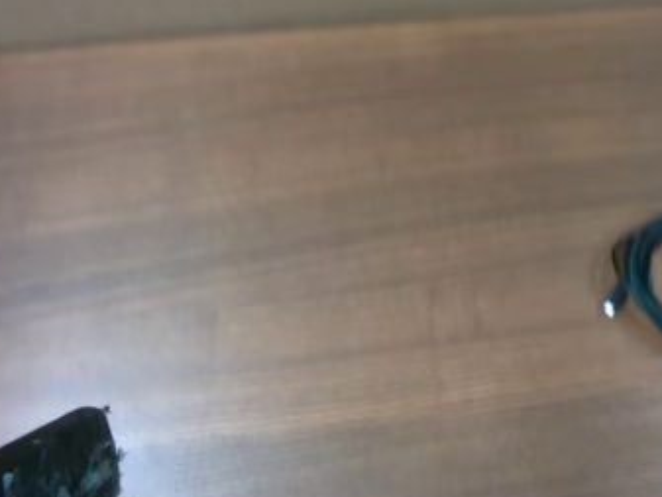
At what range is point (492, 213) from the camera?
0.53m

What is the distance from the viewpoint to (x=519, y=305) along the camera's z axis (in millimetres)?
488

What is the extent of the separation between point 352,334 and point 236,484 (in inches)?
5.10

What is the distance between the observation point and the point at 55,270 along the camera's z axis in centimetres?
53.8

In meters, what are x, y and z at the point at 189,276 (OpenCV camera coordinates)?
(-0.109, 0.021, 0.526)

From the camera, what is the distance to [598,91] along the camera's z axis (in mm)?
572

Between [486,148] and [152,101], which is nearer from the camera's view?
[486,148]

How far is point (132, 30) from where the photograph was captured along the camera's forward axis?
0.64 meters

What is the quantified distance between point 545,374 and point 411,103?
0.27 meters

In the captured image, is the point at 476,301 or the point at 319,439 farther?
the point at 476,301

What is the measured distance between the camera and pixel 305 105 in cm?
59.1

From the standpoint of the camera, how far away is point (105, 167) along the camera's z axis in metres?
0.58

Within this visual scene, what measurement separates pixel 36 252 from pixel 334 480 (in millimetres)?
300

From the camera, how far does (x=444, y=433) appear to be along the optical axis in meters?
0.45

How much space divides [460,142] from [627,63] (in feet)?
0.64

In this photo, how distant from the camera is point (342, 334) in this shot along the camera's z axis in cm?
49.2

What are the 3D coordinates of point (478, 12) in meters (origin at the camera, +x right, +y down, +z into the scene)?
(0.152, -0.244, 0.635)

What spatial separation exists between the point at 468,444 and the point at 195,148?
33.9cm

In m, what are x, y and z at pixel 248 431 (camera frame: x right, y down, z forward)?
(-0.056, 0.128, 0.468)

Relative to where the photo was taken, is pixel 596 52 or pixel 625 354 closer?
pixel 625 354

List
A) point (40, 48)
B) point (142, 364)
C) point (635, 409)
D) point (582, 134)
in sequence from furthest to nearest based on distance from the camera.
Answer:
point (40, 48)
point (582, 134)
point (142, 364)
point (635, 409)

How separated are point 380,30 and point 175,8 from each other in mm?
194

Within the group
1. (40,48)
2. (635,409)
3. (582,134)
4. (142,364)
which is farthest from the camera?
(40,48)
